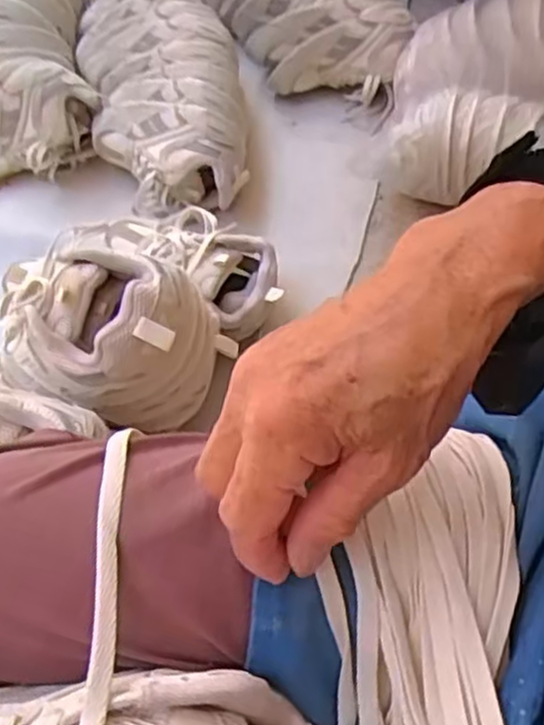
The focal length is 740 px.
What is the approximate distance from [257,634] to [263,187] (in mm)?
810

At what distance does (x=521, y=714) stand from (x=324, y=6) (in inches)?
40.97

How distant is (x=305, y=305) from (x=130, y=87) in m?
0.410

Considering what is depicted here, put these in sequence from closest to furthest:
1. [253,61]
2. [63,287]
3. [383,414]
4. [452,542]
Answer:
[383,414], [452,542], [63,287], [253,61]

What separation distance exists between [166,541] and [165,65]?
86.1 centimetres

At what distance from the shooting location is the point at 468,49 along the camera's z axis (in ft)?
3.130

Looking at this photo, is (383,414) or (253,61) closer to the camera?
(383,414)

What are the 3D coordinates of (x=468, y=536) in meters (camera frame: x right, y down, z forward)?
(0.080, 0.071, 0.299)

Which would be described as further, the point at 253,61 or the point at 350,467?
the point at 253,61

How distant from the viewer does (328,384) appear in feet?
0.777

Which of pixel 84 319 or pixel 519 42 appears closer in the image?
pixel 84 319

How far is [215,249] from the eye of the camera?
82.5cm

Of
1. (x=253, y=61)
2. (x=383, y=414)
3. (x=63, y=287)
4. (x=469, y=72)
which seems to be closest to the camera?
(x=383, y=414)

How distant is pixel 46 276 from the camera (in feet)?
1.966

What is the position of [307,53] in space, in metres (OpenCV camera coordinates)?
(0.051, -0.442, 1.081)

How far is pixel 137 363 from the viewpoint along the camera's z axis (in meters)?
0.567

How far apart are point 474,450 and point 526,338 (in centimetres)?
6.9

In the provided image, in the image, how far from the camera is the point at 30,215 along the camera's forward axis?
105.8 cm

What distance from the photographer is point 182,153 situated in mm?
938

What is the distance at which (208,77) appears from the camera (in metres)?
0.976

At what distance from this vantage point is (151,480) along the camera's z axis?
299 millimetres

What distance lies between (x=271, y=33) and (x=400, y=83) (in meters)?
0.228

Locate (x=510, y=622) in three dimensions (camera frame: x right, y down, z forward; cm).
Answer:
(9.3, 10.1, 28.5)
